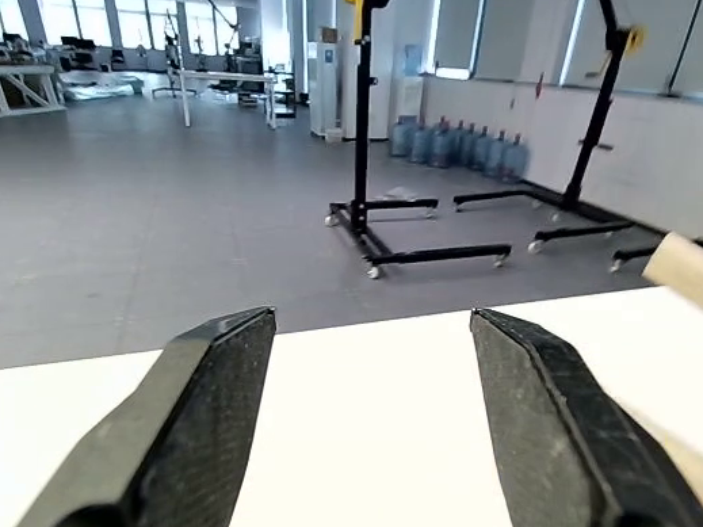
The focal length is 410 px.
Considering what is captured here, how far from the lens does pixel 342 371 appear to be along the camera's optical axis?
1.347 ft

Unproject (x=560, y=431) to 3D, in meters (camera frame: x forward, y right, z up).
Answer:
(0.057, 0.030, -0.024)

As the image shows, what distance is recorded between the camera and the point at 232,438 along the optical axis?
7.6 cm

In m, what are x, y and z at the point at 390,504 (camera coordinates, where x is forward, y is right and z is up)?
(0.283, 0.028, -0.172)

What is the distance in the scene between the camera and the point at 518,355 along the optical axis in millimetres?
72

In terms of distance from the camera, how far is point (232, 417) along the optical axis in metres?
0.076

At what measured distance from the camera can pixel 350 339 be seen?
1.504 feet

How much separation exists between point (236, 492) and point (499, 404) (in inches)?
2.11

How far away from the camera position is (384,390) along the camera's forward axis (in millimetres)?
386

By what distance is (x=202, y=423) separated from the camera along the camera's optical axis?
0.066m

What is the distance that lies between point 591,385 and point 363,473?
0.285 metres

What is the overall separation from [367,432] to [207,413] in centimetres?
30.2

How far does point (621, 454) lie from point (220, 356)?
6.3 cm

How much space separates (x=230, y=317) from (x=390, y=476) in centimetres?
26.9

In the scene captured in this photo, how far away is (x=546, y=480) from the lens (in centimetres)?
5.9

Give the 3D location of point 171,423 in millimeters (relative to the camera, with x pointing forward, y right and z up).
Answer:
(59, -25, -22)

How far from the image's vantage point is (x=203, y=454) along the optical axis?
0.065 m
